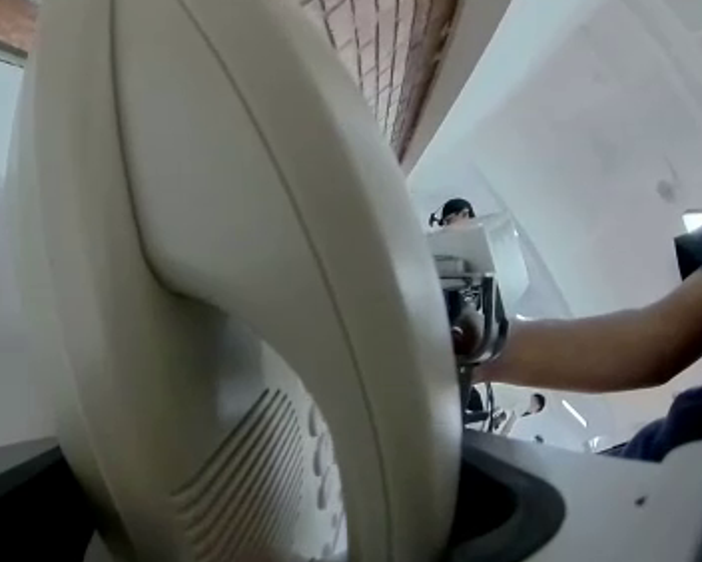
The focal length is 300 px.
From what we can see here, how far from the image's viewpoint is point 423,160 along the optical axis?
1.93 metres

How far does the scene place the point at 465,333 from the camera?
207mm

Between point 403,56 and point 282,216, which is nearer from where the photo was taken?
point 282,216

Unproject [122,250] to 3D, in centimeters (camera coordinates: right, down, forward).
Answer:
(-3.9, -0.6, 4.2)

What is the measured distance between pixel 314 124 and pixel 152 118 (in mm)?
31

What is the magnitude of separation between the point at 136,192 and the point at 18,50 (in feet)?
0.99

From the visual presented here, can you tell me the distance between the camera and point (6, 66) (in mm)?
113

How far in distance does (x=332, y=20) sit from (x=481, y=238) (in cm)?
47.9

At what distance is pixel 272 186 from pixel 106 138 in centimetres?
3.3

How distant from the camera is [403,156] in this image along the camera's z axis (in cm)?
207.1

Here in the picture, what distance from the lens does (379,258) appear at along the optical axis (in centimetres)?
5.1

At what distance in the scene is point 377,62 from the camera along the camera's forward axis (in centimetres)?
68.5

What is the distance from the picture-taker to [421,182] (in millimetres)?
2948

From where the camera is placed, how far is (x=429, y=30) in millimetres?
704

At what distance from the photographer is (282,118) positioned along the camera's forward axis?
46 millimetres

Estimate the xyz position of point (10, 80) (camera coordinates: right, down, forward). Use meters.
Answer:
(-0.261, -0.176, 0.117)

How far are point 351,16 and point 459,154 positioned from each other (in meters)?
2.69

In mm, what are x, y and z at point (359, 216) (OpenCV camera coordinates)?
(2, -11, 50)

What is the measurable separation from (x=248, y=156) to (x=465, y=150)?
3216 millimetres

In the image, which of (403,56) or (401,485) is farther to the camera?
(403,56)
